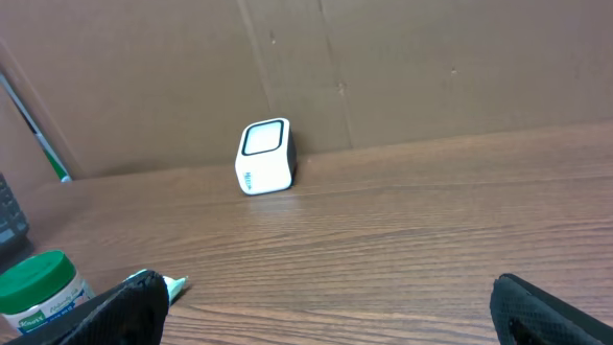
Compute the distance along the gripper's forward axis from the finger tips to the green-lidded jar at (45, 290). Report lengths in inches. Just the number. 6.9
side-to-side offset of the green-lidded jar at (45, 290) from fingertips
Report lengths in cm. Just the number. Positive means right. -28.2
